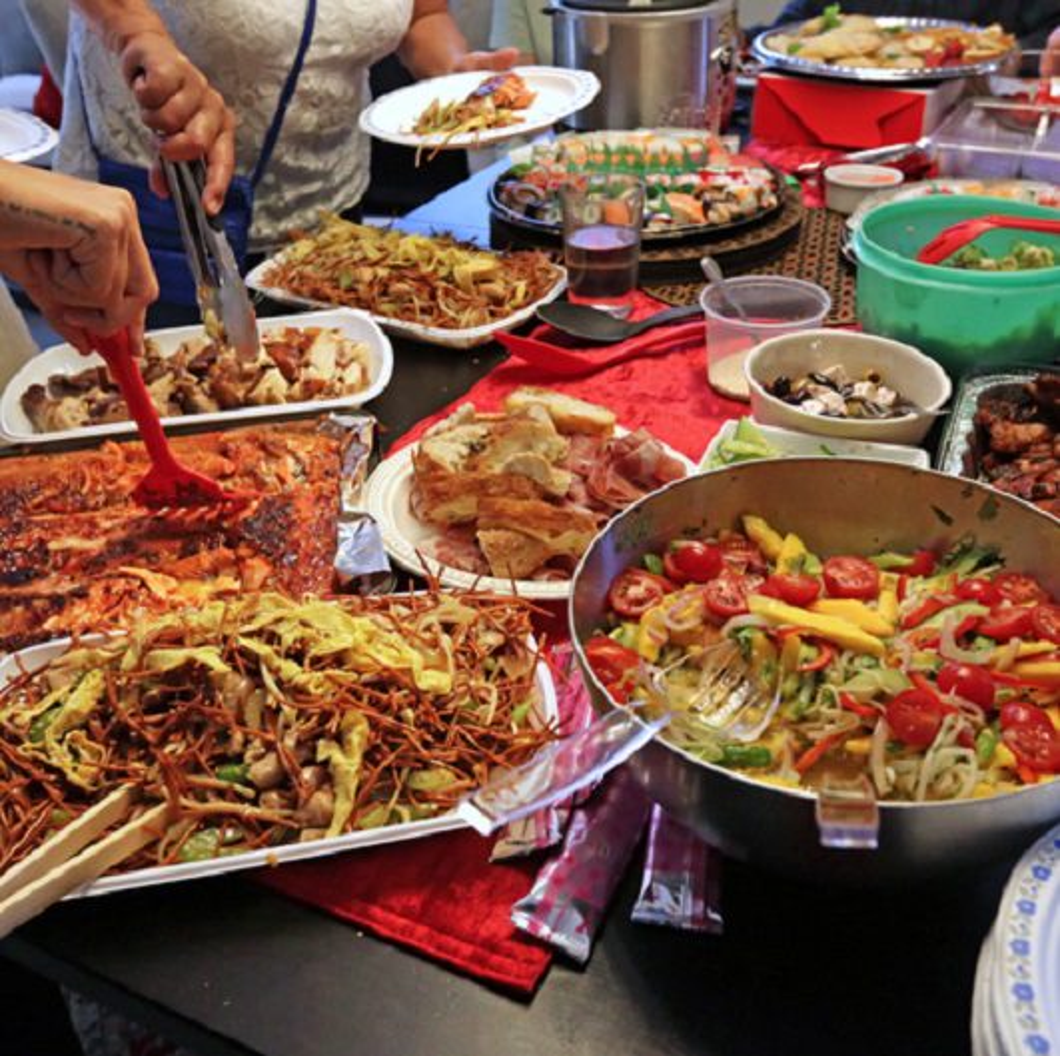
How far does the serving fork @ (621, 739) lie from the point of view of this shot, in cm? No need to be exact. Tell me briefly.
Maybe 96 centimeters.

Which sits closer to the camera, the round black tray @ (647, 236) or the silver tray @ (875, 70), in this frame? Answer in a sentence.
It's the round black tray.

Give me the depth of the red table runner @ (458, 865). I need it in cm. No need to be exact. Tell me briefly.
105 centimeters from the camera.

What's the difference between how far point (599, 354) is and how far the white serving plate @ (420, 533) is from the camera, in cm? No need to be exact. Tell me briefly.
By about 29 centimeters.

